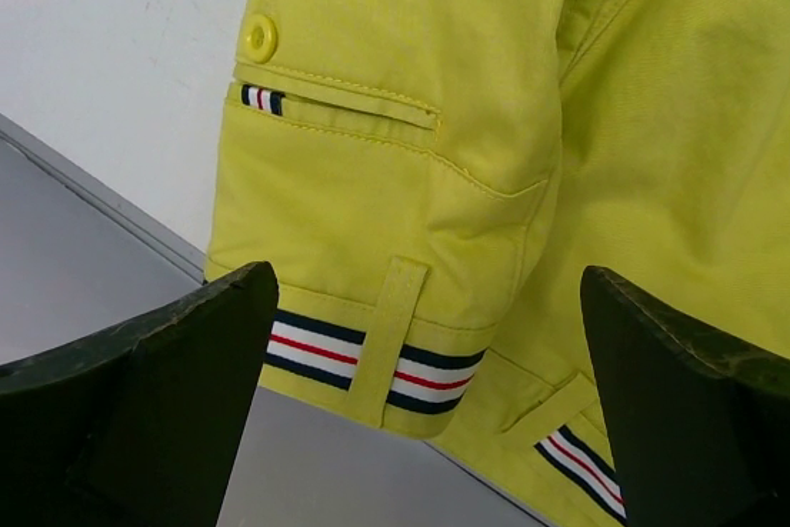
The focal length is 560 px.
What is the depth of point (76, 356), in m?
0.086
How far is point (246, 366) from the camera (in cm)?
13.1
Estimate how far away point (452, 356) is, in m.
0.179
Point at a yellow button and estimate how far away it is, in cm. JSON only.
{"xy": [259, 37], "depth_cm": 18.6}
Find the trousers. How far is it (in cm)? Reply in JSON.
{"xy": [643, 126], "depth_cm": 17.3}
